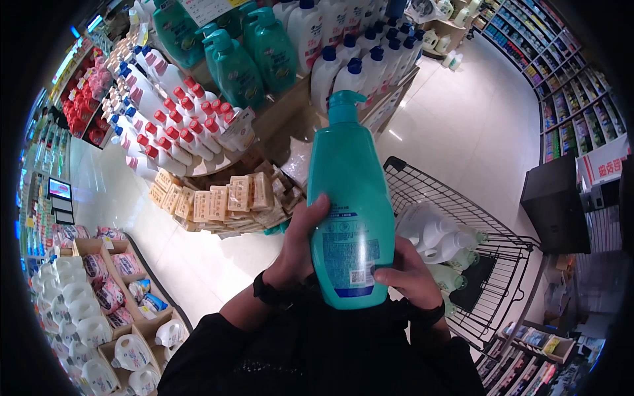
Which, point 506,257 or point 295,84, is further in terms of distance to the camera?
point 506,257

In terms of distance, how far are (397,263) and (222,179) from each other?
2.170 ft

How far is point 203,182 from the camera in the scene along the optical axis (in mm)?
611

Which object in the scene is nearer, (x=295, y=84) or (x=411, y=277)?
(x=411, y=277)

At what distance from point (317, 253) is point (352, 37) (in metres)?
0.602

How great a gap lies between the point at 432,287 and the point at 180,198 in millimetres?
637

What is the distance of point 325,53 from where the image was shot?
0.440m

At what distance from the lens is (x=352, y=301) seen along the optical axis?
228mm

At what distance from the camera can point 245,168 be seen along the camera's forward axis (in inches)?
26.74

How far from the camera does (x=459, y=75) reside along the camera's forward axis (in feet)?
5.906

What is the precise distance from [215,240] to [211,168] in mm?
1086

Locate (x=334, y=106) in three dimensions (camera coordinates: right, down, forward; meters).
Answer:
(0.009, -0.115, 0.216)

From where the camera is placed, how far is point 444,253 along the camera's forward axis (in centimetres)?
64.9

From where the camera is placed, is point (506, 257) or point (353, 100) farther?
point (506, 257)

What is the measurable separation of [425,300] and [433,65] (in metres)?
2.697

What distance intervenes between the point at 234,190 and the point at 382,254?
1.275 feet

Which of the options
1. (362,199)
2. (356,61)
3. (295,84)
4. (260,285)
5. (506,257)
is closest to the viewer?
(362,199)

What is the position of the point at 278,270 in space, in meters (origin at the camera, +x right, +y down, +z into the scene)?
(-0.061, 0.081, 0.243)

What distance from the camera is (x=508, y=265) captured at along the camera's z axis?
22.69 inches

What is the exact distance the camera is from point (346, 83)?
18.58 inches

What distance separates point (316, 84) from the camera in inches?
20.46

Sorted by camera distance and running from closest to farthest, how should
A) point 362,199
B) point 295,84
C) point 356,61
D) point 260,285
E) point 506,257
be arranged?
point 362,199, point 260,285, point 356,61, point 295,84, point 506,257

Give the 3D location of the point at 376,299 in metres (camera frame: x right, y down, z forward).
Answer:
(0.062, 0.117, 0.232)
